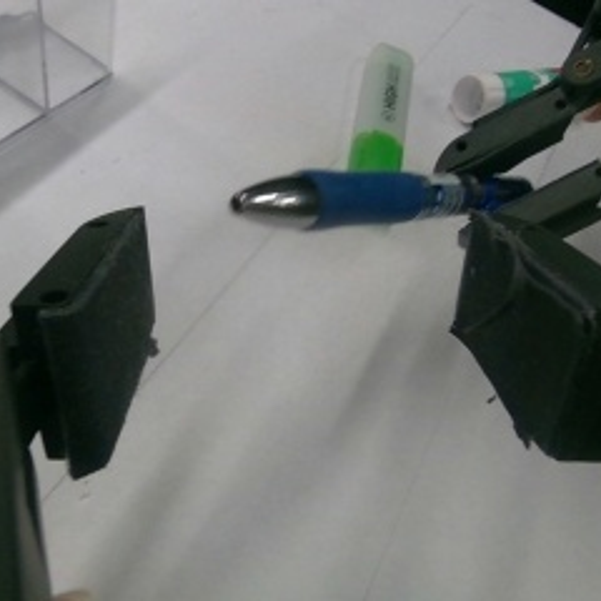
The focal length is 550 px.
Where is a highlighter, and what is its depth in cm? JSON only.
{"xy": [379, 136], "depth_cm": 24.9}
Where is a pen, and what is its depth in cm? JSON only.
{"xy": [311, 199], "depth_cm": 10.1}
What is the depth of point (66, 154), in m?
0.214
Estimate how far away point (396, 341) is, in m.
0.211
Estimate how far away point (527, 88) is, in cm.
29.1
